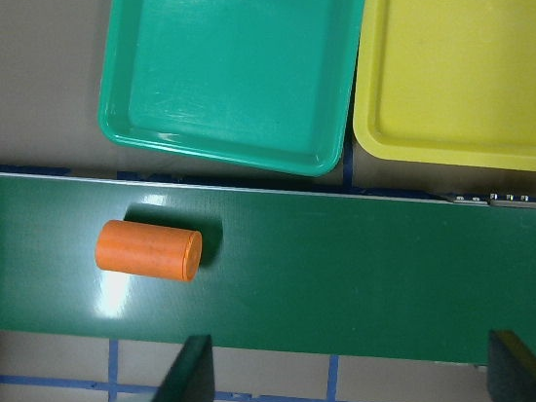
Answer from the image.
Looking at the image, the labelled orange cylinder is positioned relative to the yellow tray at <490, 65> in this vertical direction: down.
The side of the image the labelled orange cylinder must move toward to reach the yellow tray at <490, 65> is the right.
